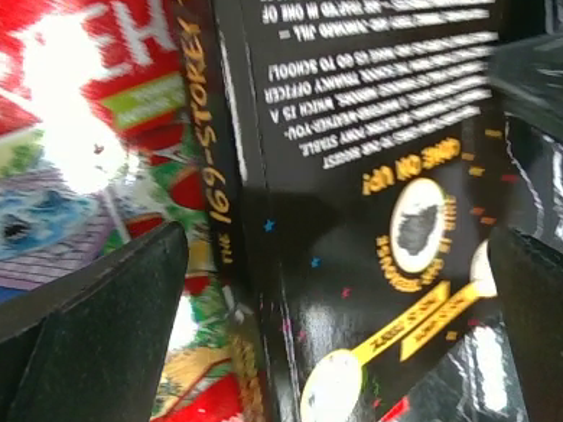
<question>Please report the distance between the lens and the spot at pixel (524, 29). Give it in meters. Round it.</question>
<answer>0.23 meters</answer>
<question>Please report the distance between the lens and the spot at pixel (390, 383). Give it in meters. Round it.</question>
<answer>0.18 meters</answer>
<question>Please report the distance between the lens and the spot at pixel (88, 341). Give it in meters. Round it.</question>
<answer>0.10 meters</answer>
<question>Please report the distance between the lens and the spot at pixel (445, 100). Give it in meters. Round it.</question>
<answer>0.18 meters</answer>
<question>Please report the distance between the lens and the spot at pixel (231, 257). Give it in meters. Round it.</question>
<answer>0.14 meters</answer>
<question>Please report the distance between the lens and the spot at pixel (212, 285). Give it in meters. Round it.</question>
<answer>0.16 meters</answer>
